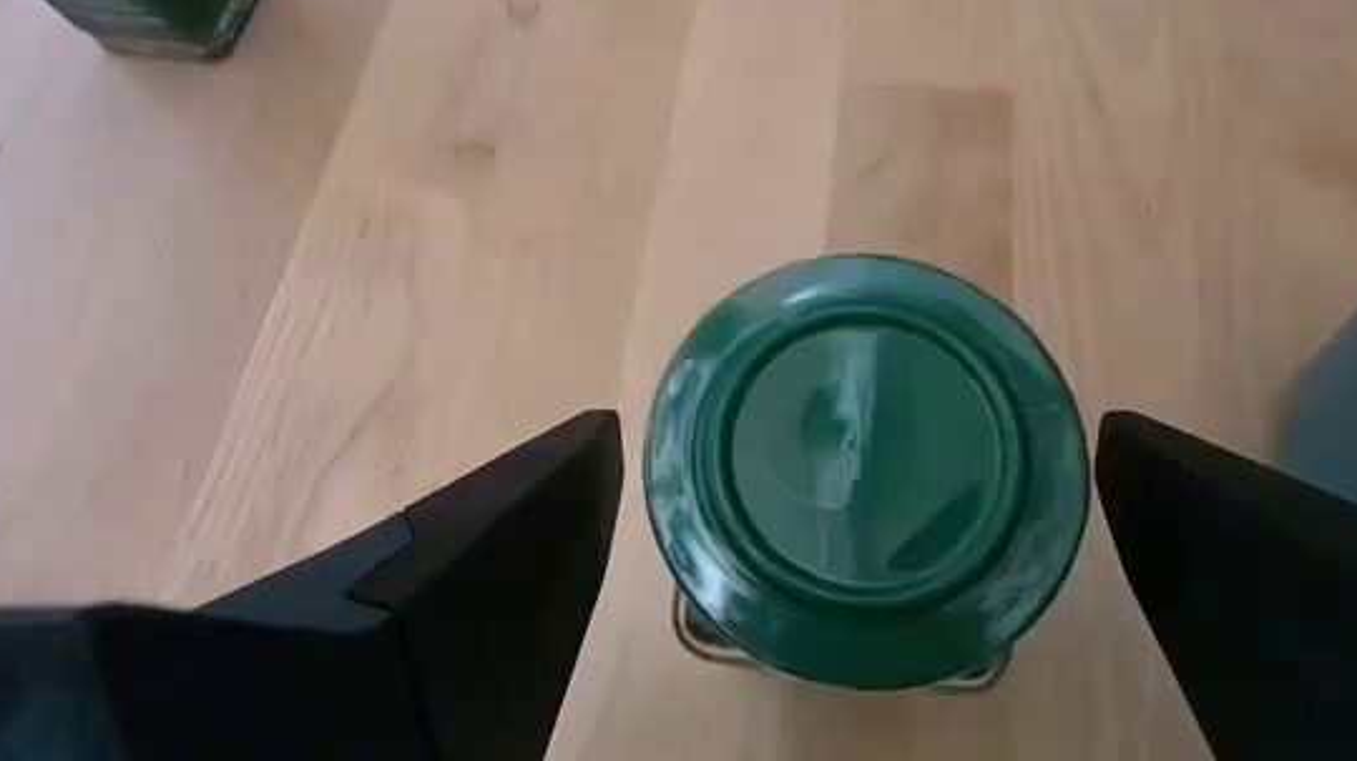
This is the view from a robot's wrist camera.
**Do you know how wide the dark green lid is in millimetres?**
44 millimetres

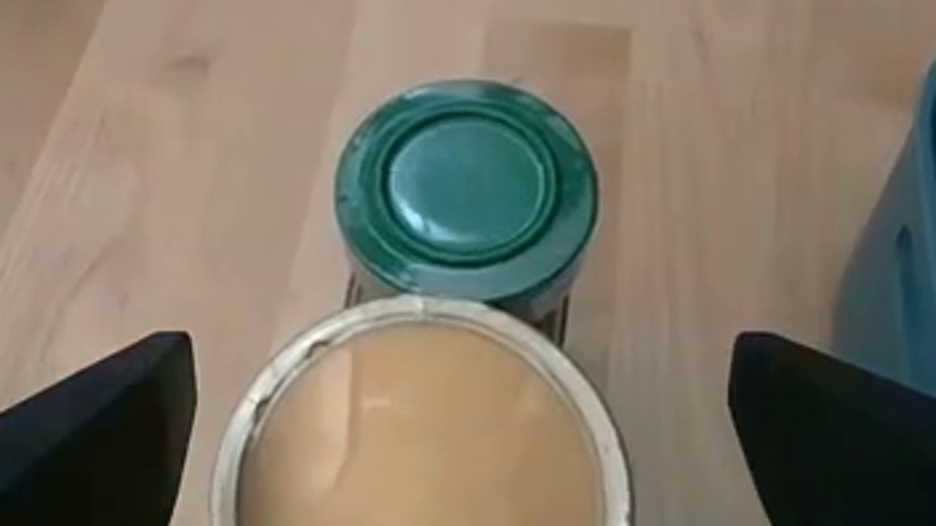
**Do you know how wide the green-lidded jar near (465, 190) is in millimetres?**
43 millimetres

